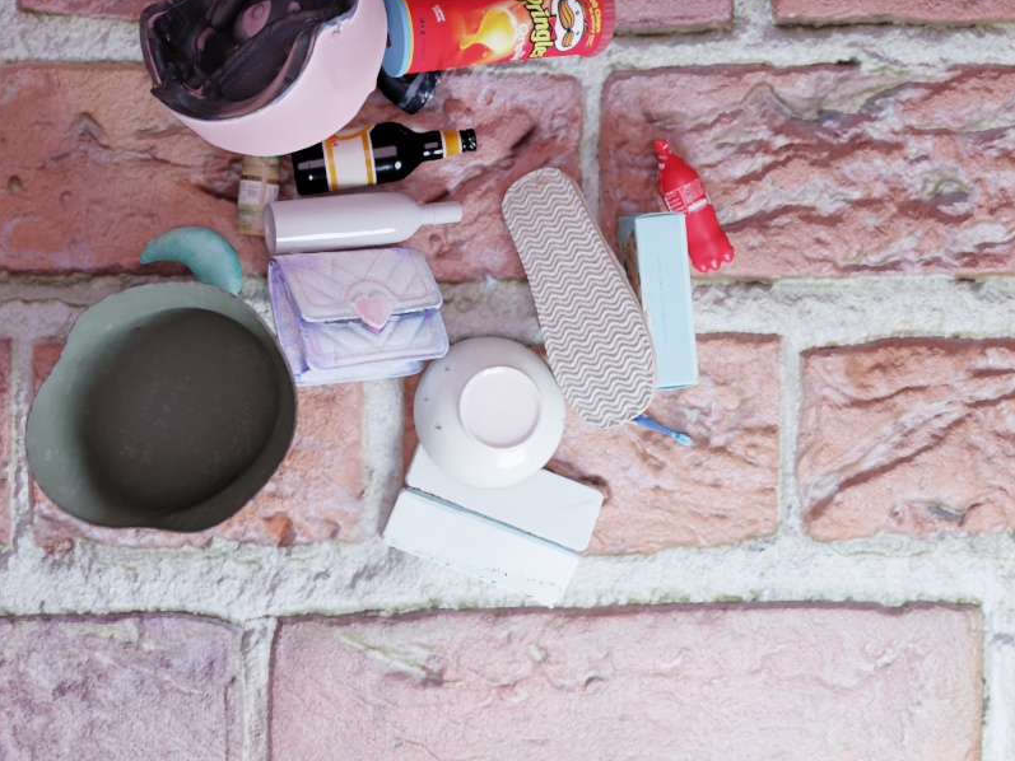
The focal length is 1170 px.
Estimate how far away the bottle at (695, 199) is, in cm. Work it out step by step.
Edges: (658, 139), (718, 269)
Real size ~ 14.4 cm
Size in pixels = sqrt((718 - 658)**2 + (269 - 139)**2) = 143 px
Distance = focal length * real size / size in pixels = 1170 * 14.4 / 143 = 117.8 cm
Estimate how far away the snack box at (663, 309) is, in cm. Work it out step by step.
Edges: (648, 213), (671, 390)
Real size ~ 17.8 cm
Size in pixels = sqrt((671 - 648)**2 + (390 - 213)**2) = 178 px
Distance = focal length * real size / size in pixels = 1170 * 17.8 / 178 = 117.0 cm
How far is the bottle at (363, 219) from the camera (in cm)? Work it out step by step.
Edges: (264, 229), (463, 209)
Real size ~ 19.6 cm
Size in pixels = sqrt((463 - 264)**2 + (229 - 209)**2) = 200 px
Distance = focal length * real size / size in pixels = 1170 * 19.6 / 200 = 114.7 cm
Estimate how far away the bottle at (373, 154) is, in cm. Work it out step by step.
Edges: (293, 171), (476, 135)
Real size ~ 18.3 cm
Size in pixels = sqrt((476 - 293)**2 + (171 - 135)**2) = 187 px
Distance = focal length * real size / size in pixels = 1170 * 18.3 / 187 = 114.5 cm
